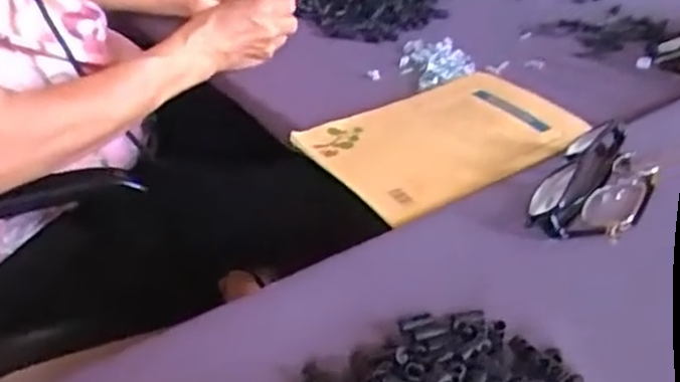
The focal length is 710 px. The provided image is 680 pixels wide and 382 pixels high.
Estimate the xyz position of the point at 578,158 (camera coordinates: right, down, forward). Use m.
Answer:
(0.165, -0.023, 0.493)

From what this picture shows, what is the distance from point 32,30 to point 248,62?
197 millimetres

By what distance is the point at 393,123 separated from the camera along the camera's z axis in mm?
598

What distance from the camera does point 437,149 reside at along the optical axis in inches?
22.21

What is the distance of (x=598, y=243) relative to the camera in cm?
46.2

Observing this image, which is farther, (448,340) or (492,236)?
(492,236)

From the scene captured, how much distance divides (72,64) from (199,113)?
0.123m

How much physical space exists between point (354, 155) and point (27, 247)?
1.068ft

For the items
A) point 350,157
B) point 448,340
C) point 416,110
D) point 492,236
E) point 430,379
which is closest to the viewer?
point 430,379

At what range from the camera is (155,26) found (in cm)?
81.8

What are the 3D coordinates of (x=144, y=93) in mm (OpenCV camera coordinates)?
(-164, -81, 599)

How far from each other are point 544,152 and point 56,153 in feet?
1.243

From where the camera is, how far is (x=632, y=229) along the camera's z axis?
46.9 cm

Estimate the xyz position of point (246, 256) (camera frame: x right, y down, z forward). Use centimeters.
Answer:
(-8.6, 6.1, 65.8)

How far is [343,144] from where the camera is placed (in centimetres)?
57.5

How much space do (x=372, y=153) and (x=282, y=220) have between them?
0.117 m

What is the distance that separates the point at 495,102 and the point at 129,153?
33.9cm

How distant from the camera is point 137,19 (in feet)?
2.690

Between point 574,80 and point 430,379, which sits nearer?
point 430,379

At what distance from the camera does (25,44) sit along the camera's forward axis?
62.0 centimetres

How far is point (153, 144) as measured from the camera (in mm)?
660

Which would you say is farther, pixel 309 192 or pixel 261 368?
pixel 309 192

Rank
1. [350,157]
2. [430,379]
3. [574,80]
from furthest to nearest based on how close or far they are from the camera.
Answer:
[574,80], [350,157], [430,379]
